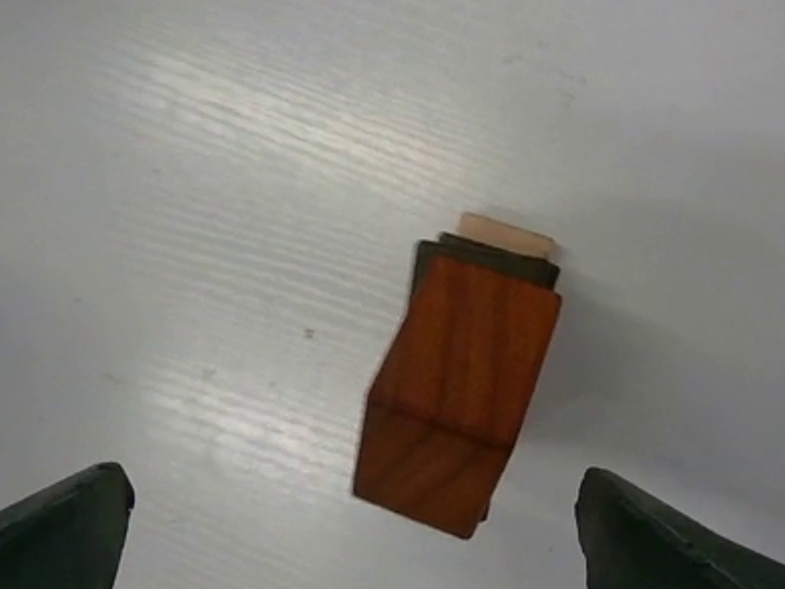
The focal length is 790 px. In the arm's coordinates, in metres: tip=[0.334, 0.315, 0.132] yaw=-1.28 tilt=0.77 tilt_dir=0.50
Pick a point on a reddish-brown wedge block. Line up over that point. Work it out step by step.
Reddish-brown wedge block: pixel (448, 401)
Going straight down, the gripper lands at: (377, 458)
Error right in the picture: about 0.016 m
Error up in the picture: about 0.014 m
Picture right, in the arm's axes = (cos(yaw), sin(yaw)) = (cos(-1.28), sin(-1.28)) = (0.287, -0.958)
Picture up, in the arm's axes = (-sin(yaw), cos(yaw)) = (0.958, 0.287)
Move = error right * picture right + error up * picture up = 0.016 * (0.287, -0.958) + 0.014 * (0.958, 0.287) = (0.018, -0.011) m
New position = tip + move = (0.334, 0.315) + (0.018, -0.011) = (0.352, 0.304) m
Distance to move = sqrt(0.018^2 + (-0.011)^2) = 0.021 m
Lined up to begin with (within 0.02 m)? 0.021 >= 0.02, so no
